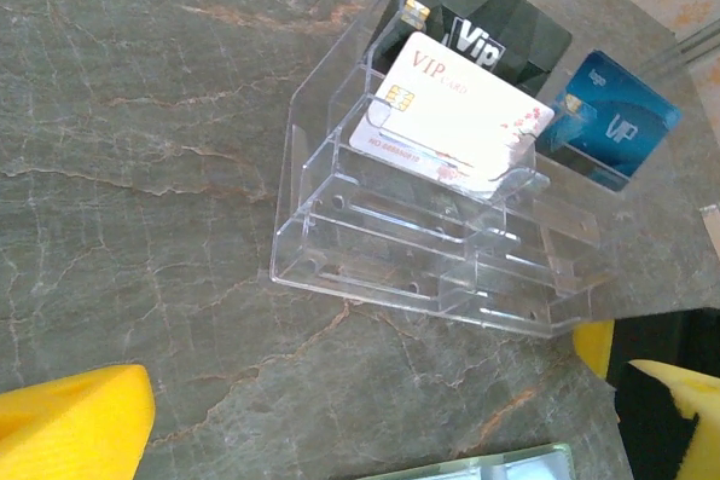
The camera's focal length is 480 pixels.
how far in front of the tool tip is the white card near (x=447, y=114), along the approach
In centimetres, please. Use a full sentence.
Moving straight along its axis, the tool tip reaches the level of the white card near (x=447, y=114) after 12.8 cm.
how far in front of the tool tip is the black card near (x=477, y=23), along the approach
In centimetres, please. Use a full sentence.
Moving straight along its axis, the tool tip reaches the level of the black card near (x=477, y=23) after 13.6 cm.
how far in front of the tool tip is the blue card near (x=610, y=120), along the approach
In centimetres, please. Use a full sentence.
Moving straight along its axis, the tool tip reaches the level of the blue card near (x=610, y=120) after 18.0 cm.
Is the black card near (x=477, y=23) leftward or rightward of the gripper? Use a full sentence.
Aligning the TCP with the black card near (x=477, y=23) requires a shift to the right.
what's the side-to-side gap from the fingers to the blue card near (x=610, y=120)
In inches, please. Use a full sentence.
The left/right gap between the gripper fingers and the blue card near (x=610, y=120) measures 4.8 in to the right.
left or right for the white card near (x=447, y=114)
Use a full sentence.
Horizontally, the white card near (x=447, y=114) is offset from the gripper to the right.
